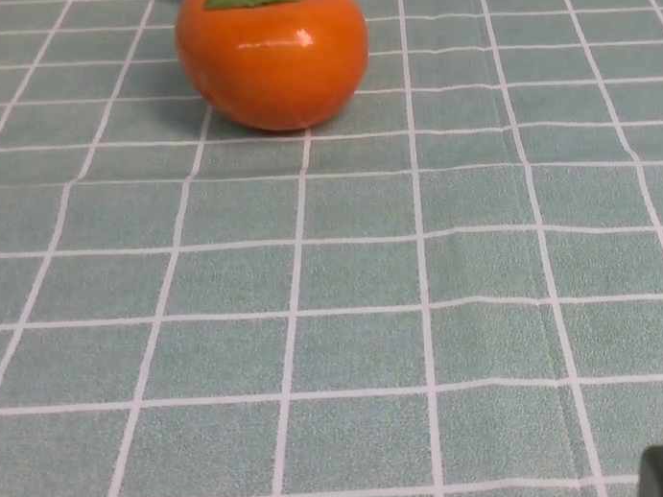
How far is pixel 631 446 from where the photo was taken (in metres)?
0.268

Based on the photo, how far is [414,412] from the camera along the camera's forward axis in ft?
0.946

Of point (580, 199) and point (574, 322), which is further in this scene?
point (580, 199)

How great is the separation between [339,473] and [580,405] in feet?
0.275

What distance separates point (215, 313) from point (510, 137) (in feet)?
0.551

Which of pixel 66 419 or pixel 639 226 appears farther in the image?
pixel 639 226

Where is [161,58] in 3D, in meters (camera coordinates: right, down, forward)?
(-0.092, -0.104, 0.498)

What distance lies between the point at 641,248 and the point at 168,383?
189 mm

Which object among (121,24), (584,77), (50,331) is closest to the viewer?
(50,331)

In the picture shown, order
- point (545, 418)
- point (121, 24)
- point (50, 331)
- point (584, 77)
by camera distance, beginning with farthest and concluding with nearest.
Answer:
point (121, 24) → point (584, 77) → point (50, 331) → point (545, 418)

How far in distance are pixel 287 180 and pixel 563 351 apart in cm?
15.6

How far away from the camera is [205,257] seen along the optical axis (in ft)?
1.185

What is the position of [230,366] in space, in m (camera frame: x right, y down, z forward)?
(-0.036, 0.042, 0.313)

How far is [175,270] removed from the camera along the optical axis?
1.173 ft

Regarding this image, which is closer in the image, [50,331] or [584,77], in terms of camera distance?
[50,331]

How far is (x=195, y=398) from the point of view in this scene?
0.995 feet

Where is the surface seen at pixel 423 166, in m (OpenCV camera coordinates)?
(0.042, -0.038, 0.398)

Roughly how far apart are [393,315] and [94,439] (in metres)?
0.112

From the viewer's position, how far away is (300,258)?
0.356 meters

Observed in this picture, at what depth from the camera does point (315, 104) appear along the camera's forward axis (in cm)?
40.0

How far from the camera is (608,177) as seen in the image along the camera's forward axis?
379 mm

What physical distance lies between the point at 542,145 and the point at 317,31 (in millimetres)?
115

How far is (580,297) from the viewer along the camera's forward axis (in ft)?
1.059
